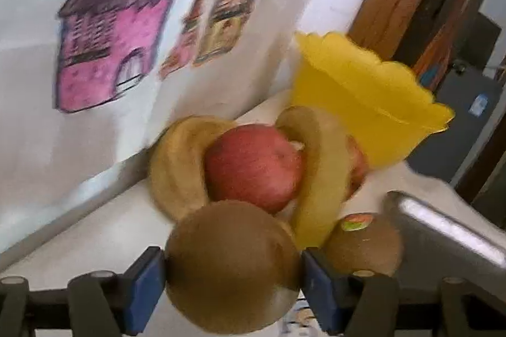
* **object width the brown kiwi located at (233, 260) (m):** 0.043
